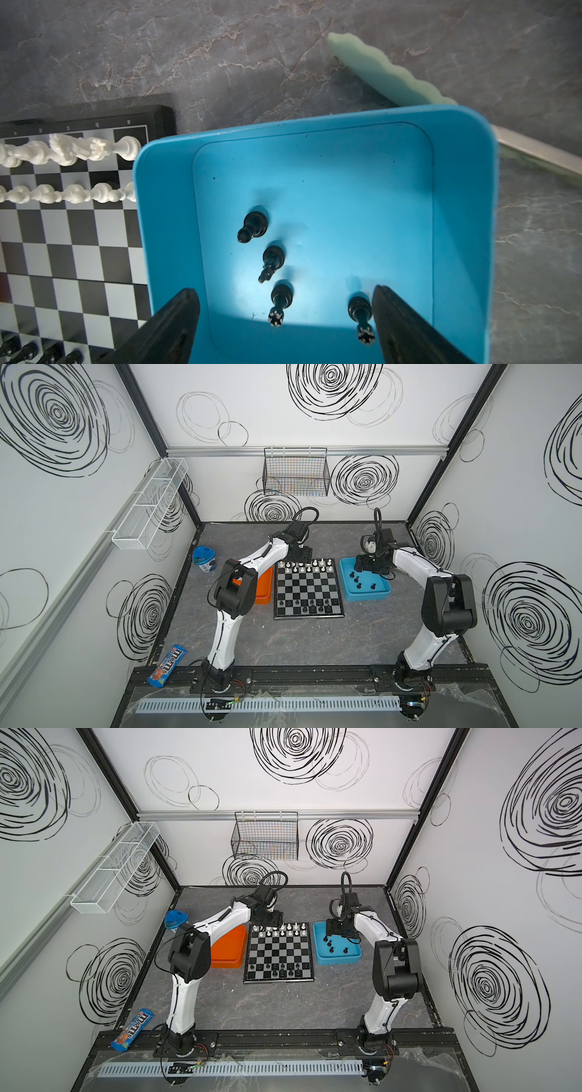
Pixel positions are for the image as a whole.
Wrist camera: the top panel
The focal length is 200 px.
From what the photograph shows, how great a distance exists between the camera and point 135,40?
17.3 centimetres

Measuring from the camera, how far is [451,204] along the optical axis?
11.6 centimetres

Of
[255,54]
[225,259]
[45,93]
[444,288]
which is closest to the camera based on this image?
[444,288]

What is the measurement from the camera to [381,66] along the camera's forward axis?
10.8 cm

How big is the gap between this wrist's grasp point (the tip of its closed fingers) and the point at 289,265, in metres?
0.07

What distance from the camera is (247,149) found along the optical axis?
0.528 feet

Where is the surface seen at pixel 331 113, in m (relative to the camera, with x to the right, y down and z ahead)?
(0.034, -0.046, 0.149)

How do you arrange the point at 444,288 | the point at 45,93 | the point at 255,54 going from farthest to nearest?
the point at 45,93
the point at 255,54
the point at 444,288

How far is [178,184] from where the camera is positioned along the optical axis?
155 millimetres

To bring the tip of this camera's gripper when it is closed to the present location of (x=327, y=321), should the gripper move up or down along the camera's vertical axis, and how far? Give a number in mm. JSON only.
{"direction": "down", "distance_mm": 56}

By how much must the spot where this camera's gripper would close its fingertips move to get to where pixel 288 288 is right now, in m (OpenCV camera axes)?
(0.004, 0.032, 0.072)

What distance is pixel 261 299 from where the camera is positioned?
173 millimetres

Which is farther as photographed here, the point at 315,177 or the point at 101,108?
the point at 101,108

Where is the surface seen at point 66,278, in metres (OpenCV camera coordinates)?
(-0.210, 0.089, 0.196)

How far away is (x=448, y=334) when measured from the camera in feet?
0.42

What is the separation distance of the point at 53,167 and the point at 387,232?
0.29 metres

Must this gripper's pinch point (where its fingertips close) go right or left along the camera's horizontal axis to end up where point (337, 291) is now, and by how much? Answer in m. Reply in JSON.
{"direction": "right", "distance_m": 0.042}

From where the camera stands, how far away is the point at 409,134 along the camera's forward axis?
138mm

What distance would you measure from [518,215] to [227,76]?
0.728ft

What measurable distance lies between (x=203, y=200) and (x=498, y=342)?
0.24 meters

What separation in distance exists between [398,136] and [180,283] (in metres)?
0.18

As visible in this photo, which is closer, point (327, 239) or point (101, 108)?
point (327, 239)

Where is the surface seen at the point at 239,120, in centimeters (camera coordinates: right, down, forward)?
(-3.6, -4.5, 16.3)

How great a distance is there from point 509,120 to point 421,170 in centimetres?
5.8

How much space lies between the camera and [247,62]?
0.16 metres

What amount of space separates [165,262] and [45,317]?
0.645 ft

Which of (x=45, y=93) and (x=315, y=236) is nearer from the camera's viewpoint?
(x=315, y=236)
